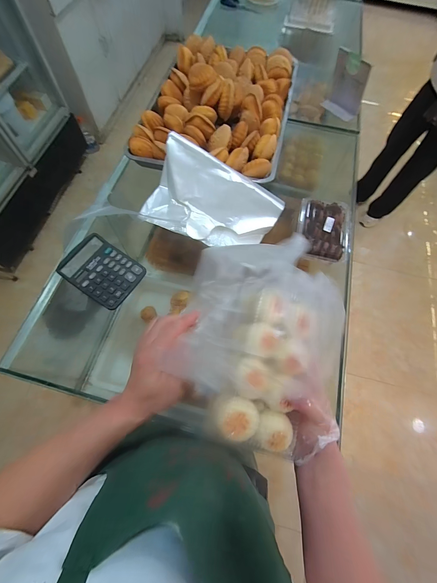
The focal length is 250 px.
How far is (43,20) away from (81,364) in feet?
6.30

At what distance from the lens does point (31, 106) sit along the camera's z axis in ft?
5.28

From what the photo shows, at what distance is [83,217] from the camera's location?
1.958 feet

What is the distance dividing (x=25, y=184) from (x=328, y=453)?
2.05 meters

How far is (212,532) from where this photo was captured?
23.3 centimetres

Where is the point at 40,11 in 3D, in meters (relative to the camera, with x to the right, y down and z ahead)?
(-0.967, -1.518, 1.392)

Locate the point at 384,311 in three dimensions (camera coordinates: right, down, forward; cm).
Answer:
(128.1, 16.1, 194.6)

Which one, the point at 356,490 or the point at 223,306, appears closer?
the point at 223,306

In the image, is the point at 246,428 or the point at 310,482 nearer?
the point at 246,428

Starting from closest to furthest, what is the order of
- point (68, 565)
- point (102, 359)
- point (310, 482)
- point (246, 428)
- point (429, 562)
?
point (68, 565) < point (246, 428) < point (310, 482) < point (102, 359) < point (429, 562)

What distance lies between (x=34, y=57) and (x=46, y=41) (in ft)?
0.37

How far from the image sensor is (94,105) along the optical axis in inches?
78.40

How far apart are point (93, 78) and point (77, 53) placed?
0.765 feet

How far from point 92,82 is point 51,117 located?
47.6cm

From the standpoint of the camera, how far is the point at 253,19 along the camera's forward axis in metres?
1.66

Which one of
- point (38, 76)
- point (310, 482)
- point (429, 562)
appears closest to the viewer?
point (310, 482)

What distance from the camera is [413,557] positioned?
1.13 meters

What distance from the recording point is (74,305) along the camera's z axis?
886 millimetres

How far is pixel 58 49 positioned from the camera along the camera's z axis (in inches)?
61.73

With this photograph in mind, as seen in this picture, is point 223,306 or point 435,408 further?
point 435,408

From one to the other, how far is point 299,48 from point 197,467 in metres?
1.73

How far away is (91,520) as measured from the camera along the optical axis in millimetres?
220

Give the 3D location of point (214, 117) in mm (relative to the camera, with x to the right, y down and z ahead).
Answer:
(-10, -483, 711)
